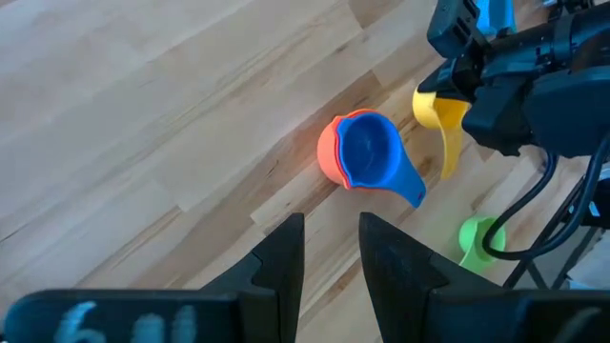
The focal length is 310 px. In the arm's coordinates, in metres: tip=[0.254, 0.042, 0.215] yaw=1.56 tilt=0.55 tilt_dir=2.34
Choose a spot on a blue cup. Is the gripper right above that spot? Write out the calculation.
Blue cup: at (376, 162)
Where the gripper would land: (229, 198)
Error right in the image ≈ 0.160 m
Error up in the image ≈ 0.039 m
Image right, in the arm's axes = (cos(yaw), sin(yaw)) = (cos(1.56), sin(1.56)) = (0.011, 1.000)
Image up, in the arm's axes = (-sin(yaw), cos(yaw)) = (-1.000, 0.011)
Move = error right × image right + error up × image up = 0.160 × (0.011, 1.000) + 0.039 × (-1.000, 0.011) = (-0.037, 0.160) m
New position = tip + move = (0.254, 0.042) + (-0.037, 0.160) = (0.217, 0.202) m
Length of the move = √((-0.037)² + 0.160²) = 0.164 m
Lined up (within 0.02 m)? 0.164 ≥ 0.02, so no
